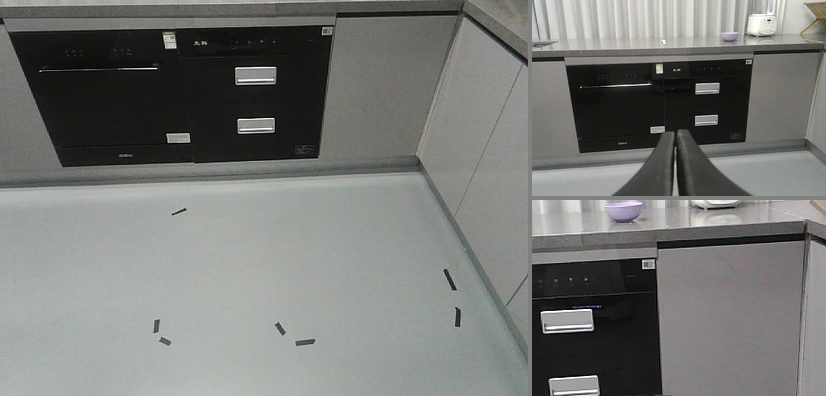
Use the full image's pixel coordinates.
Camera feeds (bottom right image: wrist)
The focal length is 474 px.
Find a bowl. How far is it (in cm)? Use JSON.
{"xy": [623, 211], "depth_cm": 156.8}
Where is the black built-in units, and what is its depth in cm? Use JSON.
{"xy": [565, 346], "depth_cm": 154.2}
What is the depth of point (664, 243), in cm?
144.4
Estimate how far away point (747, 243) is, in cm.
145.3
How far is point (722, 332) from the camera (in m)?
1.55
